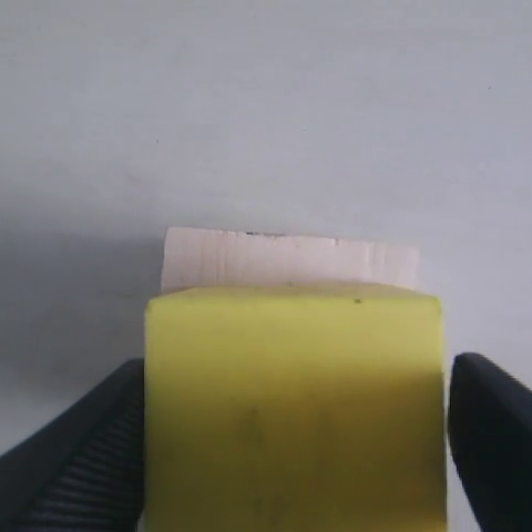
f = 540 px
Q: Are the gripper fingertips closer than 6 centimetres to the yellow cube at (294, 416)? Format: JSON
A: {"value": true}
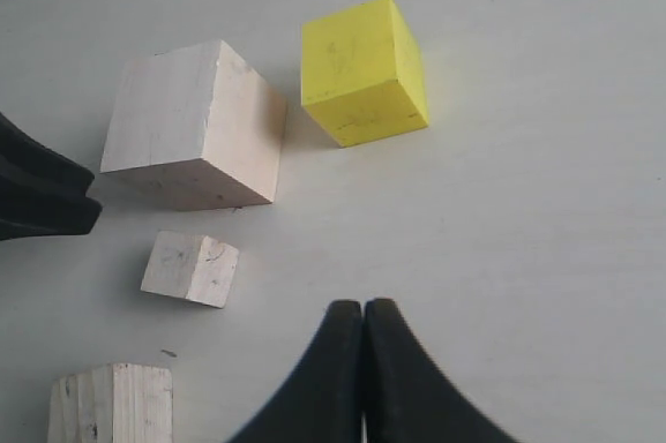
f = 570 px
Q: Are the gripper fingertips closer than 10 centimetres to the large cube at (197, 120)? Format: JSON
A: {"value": false}
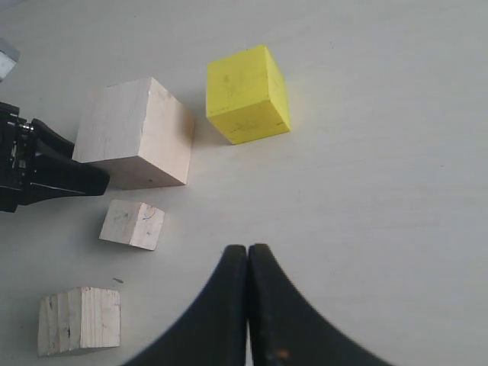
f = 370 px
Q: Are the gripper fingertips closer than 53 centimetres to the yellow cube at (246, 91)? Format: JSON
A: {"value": true}
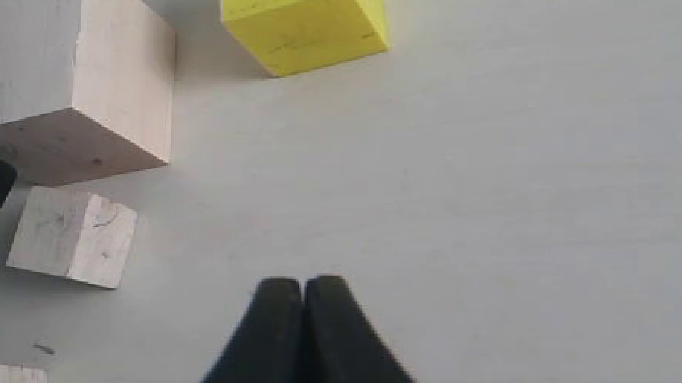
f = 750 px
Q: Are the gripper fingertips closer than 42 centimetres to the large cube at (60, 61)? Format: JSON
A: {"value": true}
